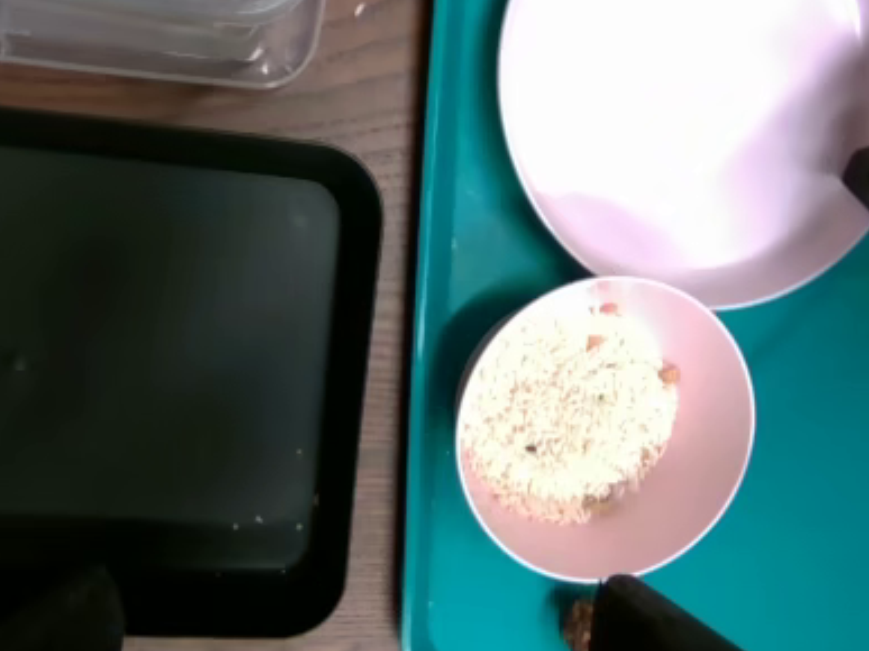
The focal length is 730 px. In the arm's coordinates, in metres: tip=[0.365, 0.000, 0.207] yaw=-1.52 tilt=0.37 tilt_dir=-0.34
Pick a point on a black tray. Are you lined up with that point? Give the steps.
Black tray: at (14, 313)
Going straight down, the gripper lands at: (282, 366)
Gap right in the image ≈ -0.104 m
Gap up in the image ≈ 0.022 m
Image right, in the arm's axes = (cos(yaw), sin(yaw)) = (cos(-1.52), sin(-1.52)) = (0.051, -0.999)
Image up, in the arm's axes = (-sin(yaw), cos(yaw)) = (0.999, 0.051)
Move = gap right × image right + gap up × image up = -0.104 × (0.051, -0.999) + 0.022 × (0.999, 0.051) = (0.017, 0.105) m
Target = tip + move = (0.365, 0.000) + (0.017, 0.105) = (0.382, 0.105) m
Length of the move = √(0.017² + 0.105²) = 0.106 m
Lined up (within 0.02 m)? 0.106 ≥ 0.02, so no
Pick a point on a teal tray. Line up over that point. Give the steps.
Teal tray: at (798, 578)
Going straight down, the gripper lands at: (282, 366)
Gap right in the image ≈ 0.251 m
Gap up in the image ≈ -0.107 m
Image right, in the arm's axes = (cos(yaw), sin(yaw)) = (cos(-1.52), sin(-1.52)) = (0.051, -0.999)
Image up, in the arm's axes = (-sin(yaw), cos(yaw)) = (0.999, 0.051)
Move = gap right × image right + gap up × image up = 0.251 × (0.051, -0.999) + (-0.107) × (0.999, 0.051) = (-0.094, -0.256) m
Target = tip + move = (0.365, 0.000) + (-0.094, -0.256) = (0.271, -0.256) m
Length of the move = √((-0.094)² + (-0.256)²) = 0.273 m
Lined up before moving (within 0.02 m)? 0.273 ≥ 0.02, so no
